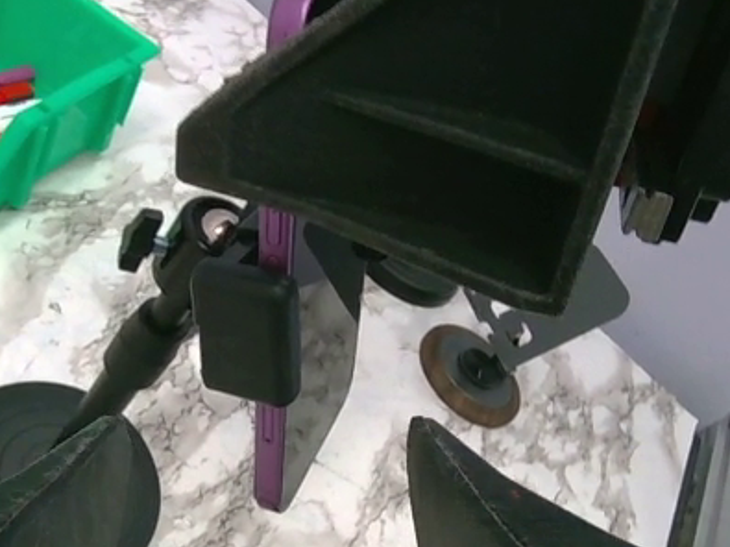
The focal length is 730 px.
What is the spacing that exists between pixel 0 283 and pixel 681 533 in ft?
1.807

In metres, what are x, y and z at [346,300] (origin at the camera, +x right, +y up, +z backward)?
(-0.006, -0.008, -0.218)

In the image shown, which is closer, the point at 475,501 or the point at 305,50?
the point at 475,501

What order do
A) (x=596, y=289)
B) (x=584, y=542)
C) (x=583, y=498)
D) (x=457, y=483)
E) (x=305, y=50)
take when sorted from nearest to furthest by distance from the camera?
1. (x=584, y=542)
2. (x=457, y=483)
3. (x=305, y=50)
4. (x=596, y=289)
5. (x=583, y=498)

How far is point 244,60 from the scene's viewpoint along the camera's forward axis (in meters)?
0.715

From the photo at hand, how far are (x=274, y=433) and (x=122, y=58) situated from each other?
352 millimetres

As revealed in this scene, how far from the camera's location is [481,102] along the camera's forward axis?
0.407 ft

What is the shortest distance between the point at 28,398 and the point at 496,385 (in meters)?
0.354

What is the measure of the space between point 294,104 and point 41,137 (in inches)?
12.31

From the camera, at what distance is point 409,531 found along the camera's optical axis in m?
0.441

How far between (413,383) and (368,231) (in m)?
0.412

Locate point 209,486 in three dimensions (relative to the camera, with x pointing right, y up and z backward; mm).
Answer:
(-85, -117, -384)

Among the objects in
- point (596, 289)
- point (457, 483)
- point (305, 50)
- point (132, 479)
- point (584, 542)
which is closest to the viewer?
point (584, 542)

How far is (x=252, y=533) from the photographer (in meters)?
0.380

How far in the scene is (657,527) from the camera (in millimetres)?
584

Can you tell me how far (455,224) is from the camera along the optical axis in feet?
0.436

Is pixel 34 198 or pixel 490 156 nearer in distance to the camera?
pixel 490 156

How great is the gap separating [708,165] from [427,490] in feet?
0.239

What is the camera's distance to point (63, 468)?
10.7cm

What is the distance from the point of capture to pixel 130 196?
502 mm

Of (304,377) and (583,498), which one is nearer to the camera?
(304,377)

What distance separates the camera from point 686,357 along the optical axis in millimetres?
757

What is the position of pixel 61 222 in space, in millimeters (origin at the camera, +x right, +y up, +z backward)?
(-193, 33, -451)
